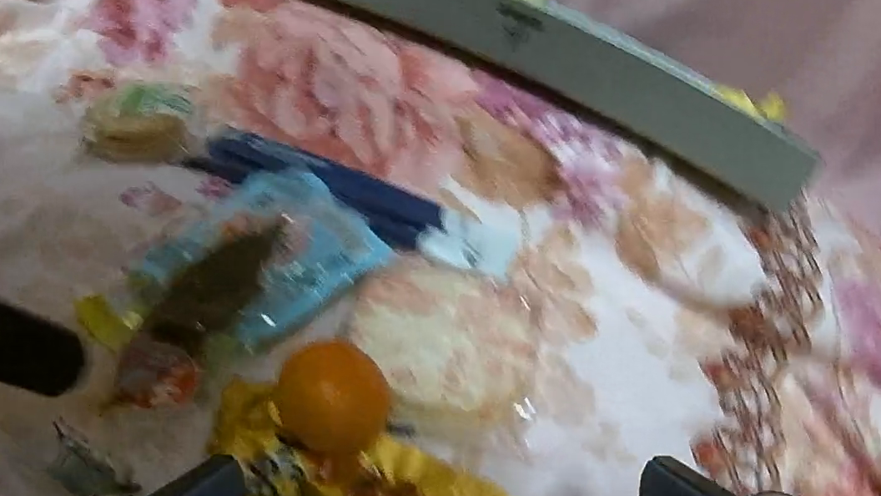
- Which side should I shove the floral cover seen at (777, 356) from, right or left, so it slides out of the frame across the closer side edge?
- left
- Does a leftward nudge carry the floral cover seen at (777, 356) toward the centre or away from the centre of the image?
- toward the centre
